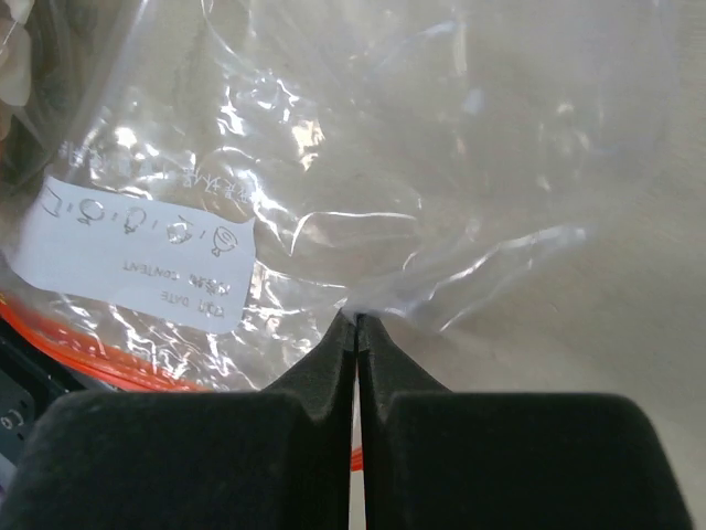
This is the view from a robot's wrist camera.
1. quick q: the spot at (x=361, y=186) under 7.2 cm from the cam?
no
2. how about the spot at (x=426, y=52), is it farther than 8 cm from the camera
yes
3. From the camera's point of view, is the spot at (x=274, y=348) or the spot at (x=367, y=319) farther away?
the spot at (x=274, y=348)
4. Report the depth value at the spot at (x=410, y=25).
12.2 cm
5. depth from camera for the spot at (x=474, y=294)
14.6 cm
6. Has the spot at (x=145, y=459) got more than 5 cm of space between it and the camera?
no
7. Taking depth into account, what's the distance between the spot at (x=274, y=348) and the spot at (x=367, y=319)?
6.9 cm
